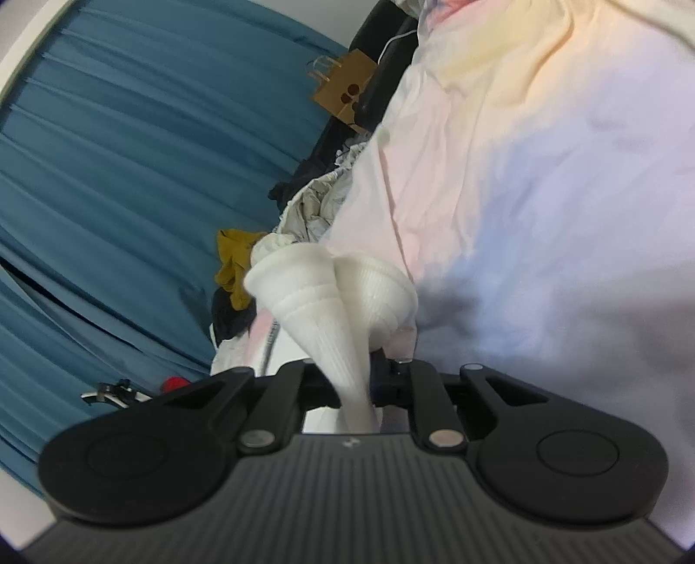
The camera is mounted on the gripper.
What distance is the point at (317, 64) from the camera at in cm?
about 129.1cm
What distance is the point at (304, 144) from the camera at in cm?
about 145.3cm
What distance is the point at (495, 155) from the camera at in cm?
about 18.5cm
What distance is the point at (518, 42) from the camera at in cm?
about 20.2cm
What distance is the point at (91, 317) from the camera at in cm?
about 114.3cm
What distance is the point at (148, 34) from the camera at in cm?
about 107.3cm
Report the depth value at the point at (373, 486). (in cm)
about 4.6cm
